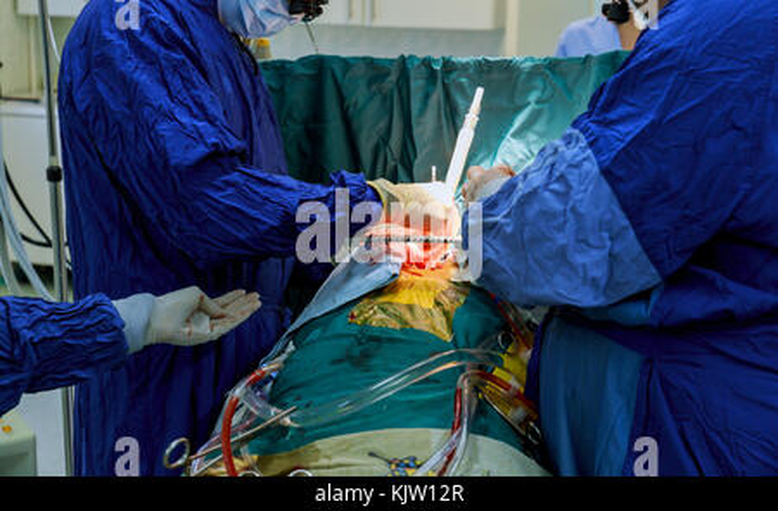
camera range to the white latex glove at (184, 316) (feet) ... 6.6
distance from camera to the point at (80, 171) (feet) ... 6.8
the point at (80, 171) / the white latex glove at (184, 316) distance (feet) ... 1.0
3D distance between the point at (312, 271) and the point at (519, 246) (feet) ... 2.7
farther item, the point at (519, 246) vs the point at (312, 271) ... point at (312, 271)
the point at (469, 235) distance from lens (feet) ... 6.3
